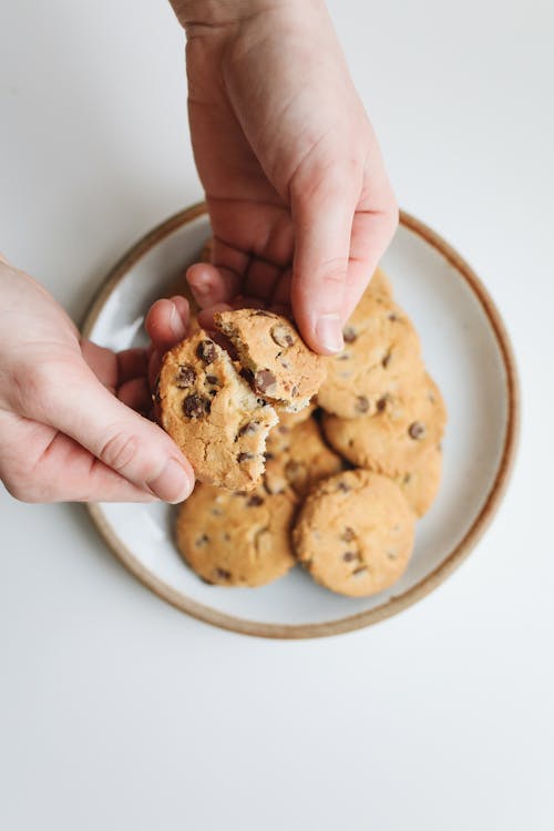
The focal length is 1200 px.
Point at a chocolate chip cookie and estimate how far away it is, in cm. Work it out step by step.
Position in the image: (214, 413)
Edge pixels: (181, 342), (249, 489)
Apparent size = sqrt((249 - 181)^2 + (489 - 342)^2) = 162 px
Actual size: about 6.1 cm
Depth = focal length * actual size / apparent size = 1200 * 6.1 / 162 = 45.2 cm
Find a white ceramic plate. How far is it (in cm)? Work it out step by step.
Position in the image: (465, 441)
Edge pixels: (103, 534), (512, 358)
Apparent size = sqrt((512 - 103)^2 + (534 - 358)^2) = 445 px
Actual size: about 21.2 cm
Depth = focal length * actual size / apparent size = 1200 * 21.2 / 445 = 57.2 cm
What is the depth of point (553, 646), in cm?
60.4
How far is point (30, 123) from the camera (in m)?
0.592
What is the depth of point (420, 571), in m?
0.563
